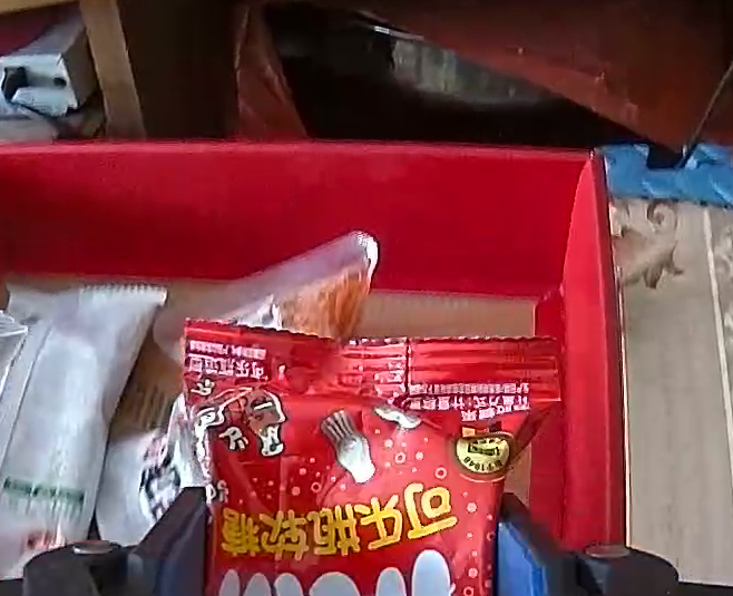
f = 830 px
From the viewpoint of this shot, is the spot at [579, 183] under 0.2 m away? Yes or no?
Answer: no
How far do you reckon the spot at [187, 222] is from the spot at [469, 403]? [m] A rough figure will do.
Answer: approx. 0.21 m
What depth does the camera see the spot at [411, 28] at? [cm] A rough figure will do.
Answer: approx. 39 cm
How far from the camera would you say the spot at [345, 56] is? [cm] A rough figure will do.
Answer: approx. 42 cm
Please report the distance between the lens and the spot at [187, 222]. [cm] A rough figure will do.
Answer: approx. 32 cm
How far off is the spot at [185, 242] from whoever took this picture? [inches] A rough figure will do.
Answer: approx. 13 in
